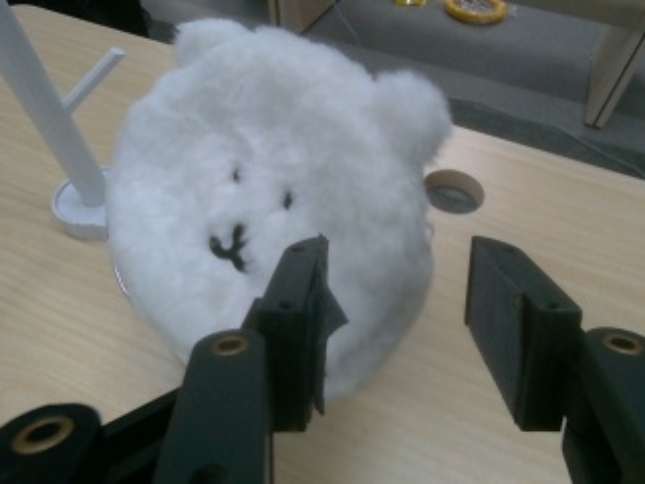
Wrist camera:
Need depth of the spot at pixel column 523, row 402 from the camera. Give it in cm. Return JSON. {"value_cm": 7.3}
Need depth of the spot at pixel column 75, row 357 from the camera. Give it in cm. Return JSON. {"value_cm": 25.8}
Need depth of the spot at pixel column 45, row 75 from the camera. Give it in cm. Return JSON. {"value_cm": 25.1}
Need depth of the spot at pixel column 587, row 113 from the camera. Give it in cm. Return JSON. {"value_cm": 141.4}
